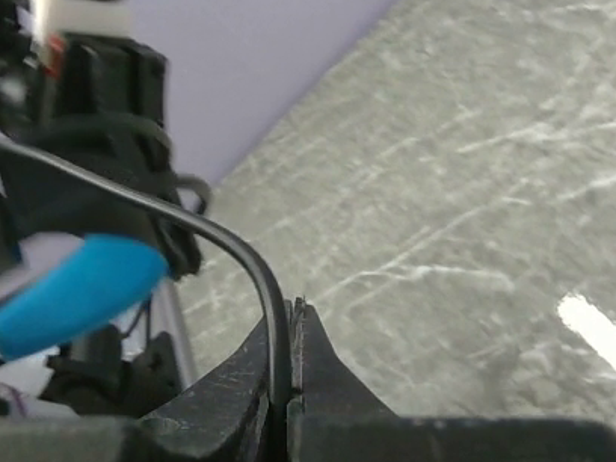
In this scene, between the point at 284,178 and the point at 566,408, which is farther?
the point at 284,178

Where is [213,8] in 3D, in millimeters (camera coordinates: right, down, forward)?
(-118, -278, 745)

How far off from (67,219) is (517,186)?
1.313 feet

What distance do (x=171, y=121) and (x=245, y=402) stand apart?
0.76m

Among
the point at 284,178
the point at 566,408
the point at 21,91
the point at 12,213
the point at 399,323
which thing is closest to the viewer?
the point at 12,213

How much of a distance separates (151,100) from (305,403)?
0.897ft

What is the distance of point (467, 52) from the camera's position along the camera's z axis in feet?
2.12

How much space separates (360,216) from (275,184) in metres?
0.17

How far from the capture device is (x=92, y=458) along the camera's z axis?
32mm

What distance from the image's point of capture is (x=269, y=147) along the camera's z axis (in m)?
0.82

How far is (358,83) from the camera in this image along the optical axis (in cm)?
75.6

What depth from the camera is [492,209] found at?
509mm

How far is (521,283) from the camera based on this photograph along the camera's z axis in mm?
453

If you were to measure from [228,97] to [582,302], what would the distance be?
548 millimetres

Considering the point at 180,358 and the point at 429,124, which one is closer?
the point at 429,124

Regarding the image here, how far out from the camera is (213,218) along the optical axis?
0.81 m

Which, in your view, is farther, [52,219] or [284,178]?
[284,178]

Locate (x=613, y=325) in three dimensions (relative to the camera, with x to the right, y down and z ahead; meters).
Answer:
(0.204, 0.063, 0.390)

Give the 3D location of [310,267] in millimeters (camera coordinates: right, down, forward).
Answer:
(2, 39, 627)

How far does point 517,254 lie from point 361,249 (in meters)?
0.17

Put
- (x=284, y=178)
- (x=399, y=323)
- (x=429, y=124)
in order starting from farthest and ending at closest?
(x=284, y=178) → (x=429, y=124) → (x=399, y=323)

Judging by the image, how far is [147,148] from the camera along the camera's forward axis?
0.32 m

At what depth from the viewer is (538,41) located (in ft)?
1.91
